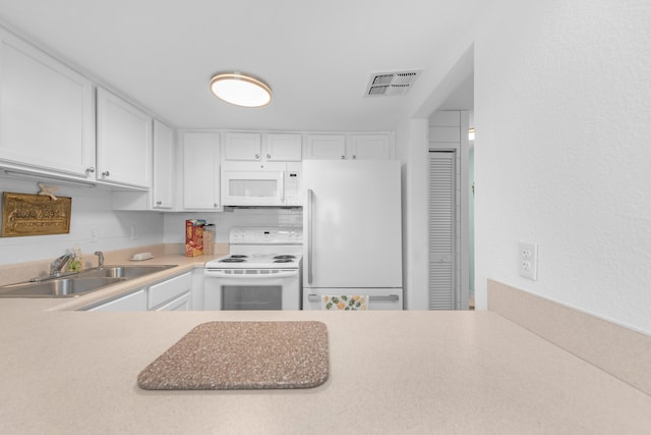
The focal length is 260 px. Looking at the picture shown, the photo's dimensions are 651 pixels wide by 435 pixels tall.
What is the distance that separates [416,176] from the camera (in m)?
2.12

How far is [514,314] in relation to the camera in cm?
83

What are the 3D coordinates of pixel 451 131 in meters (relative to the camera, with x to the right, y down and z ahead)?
(1.17, -0.79, 2.38)

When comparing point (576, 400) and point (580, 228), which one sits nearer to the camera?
point (576, 400)

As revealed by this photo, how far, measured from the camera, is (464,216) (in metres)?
2.38

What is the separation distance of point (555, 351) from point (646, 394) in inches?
6.0

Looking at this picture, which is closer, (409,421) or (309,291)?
(409,421)

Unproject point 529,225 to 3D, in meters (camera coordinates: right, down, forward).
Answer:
(0.64, 0.03, 0.80)

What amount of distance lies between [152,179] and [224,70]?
1.28 meters

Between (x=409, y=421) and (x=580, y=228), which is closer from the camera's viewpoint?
(x=409, y=421)

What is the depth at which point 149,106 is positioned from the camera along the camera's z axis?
2146mm

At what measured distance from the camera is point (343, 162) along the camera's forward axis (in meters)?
2.17

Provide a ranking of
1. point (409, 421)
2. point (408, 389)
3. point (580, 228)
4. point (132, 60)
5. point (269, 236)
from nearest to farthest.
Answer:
point (409, 421)
point (408, 389)
point (580, 228)
point (132, 60)
point (269, 236)

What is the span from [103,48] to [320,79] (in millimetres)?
1225

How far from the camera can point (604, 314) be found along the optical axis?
58cm

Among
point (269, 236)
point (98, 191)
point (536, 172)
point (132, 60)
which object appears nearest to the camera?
point (536, 172)

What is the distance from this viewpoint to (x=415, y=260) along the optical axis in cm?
210

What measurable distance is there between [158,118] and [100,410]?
8.44ft

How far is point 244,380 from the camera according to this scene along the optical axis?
1.65 ft

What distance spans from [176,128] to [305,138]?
52.3 inches

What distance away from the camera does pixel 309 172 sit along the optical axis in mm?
2166

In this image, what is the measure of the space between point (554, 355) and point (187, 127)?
3066 mm

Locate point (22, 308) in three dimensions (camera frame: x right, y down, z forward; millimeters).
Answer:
(-1213, 363, 1026)
